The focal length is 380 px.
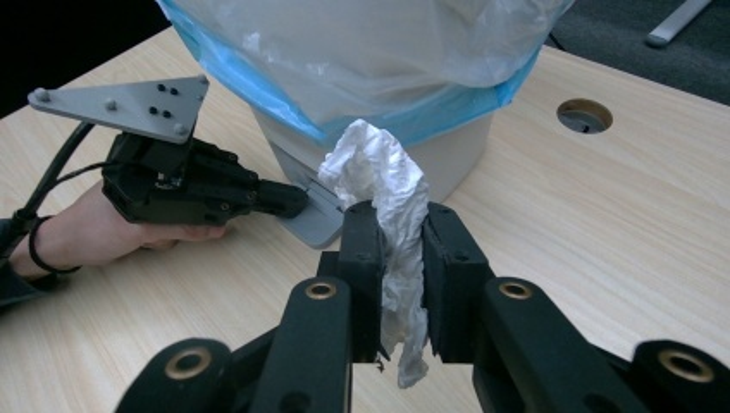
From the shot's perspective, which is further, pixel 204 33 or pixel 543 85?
pixel 543 85

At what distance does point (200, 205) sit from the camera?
0.264 metres

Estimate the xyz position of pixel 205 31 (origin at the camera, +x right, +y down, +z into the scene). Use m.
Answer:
(-0.084, -0.092, 0.197)

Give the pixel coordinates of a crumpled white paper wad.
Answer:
[379, 172]

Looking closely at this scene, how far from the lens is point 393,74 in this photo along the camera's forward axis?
17.5 cm

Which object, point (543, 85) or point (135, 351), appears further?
point (543, 85)

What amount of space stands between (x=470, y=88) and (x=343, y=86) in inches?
3.06

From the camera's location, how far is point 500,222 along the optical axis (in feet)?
1.015

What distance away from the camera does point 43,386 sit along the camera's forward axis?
0.901 feet

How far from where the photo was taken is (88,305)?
30.8 cm

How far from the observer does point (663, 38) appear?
1358mm

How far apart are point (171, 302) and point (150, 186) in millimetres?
107

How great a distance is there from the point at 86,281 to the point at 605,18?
74.82 inches

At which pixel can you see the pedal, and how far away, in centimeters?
(322, 226), 31.3 centimeters

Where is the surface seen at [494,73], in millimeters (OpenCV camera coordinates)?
(71, -73, 204)

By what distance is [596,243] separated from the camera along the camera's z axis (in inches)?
11.41

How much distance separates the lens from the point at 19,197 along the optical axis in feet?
1.269

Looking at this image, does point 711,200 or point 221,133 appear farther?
point 221,133

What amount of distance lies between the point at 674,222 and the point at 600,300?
0.097 meters
